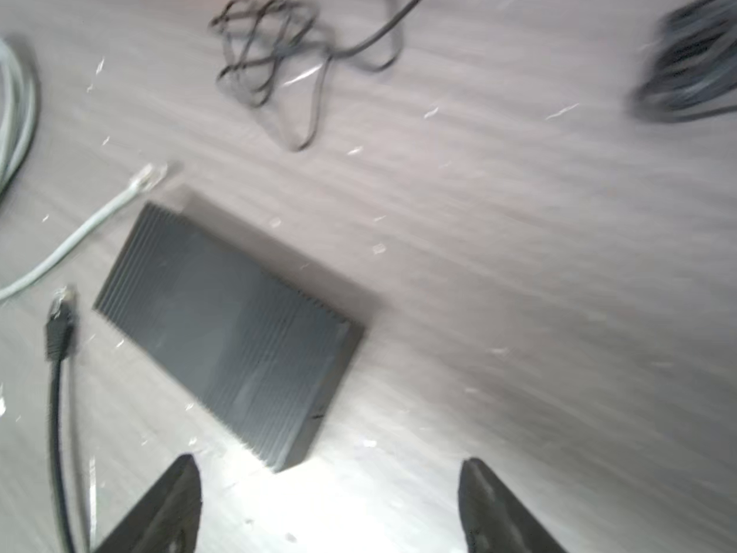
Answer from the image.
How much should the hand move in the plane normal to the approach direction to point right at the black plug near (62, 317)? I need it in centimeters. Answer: left: 17.2 centimeters; down: 6.5 centimeters
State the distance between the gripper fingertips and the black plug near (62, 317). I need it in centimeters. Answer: approximately 24.0 centimeters
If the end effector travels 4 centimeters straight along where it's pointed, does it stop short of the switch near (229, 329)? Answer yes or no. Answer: yes
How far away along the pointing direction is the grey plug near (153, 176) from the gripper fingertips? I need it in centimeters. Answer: approximately 19.8 centimeters
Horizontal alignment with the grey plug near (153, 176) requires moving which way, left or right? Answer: left
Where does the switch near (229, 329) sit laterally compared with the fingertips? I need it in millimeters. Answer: left: 46 millimeters
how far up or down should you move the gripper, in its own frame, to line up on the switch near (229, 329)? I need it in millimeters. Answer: down: 28 millimeters
